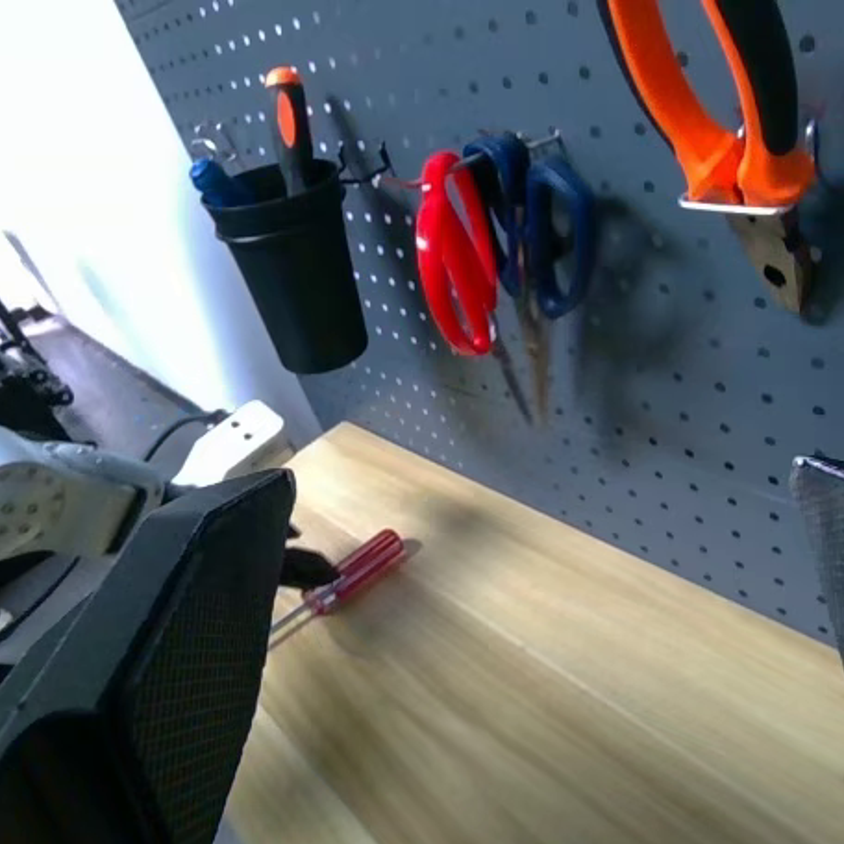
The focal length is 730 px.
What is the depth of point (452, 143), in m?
0.389
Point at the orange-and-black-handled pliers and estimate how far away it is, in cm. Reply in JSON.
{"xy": [761, 167], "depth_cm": 22.2}
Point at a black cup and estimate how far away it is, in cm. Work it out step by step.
Pixel: (289, 245)
Endpoints: (243, 277), (351, 260)
Size in pixels = sqrt((351 - 243)**2 + (277 - 260)**2) = 109 px
Actual size ~ 6.6 cm
Distance = focal length * actual size / size in pixels = 730 * 6.6 / 109 = 44.2 cm
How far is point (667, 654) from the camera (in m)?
0.435
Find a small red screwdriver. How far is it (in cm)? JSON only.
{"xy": [384, 550], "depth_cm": 56.5}
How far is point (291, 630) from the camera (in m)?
0.553
